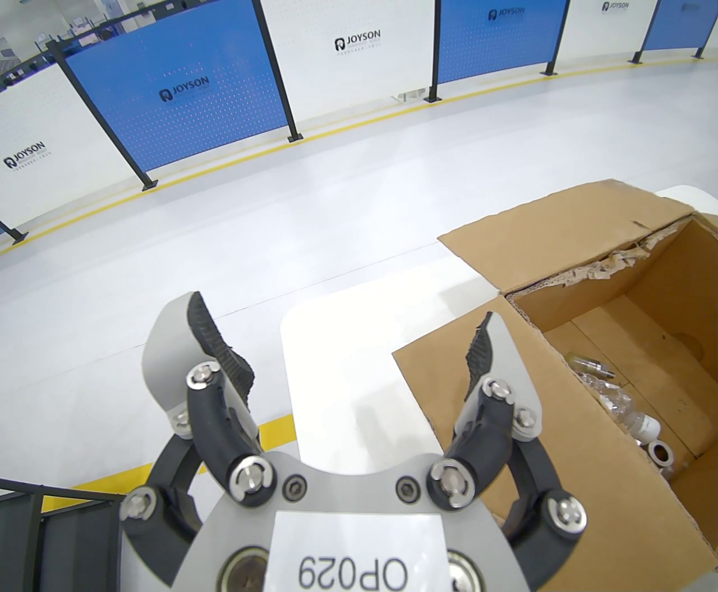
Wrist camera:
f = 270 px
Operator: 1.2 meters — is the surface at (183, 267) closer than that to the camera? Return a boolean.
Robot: False
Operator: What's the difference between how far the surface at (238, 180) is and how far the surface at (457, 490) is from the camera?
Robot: The gap is 2.12 meters.
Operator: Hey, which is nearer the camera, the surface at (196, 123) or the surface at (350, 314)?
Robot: The surface at (350, 314), it seems.
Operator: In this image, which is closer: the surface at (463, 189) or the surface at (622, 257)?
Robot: The surface at (622, 257) sits closer.
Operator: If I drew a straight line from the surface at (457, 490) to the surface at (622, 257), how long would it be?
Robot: Roughly 0.35 meters in a straight line.
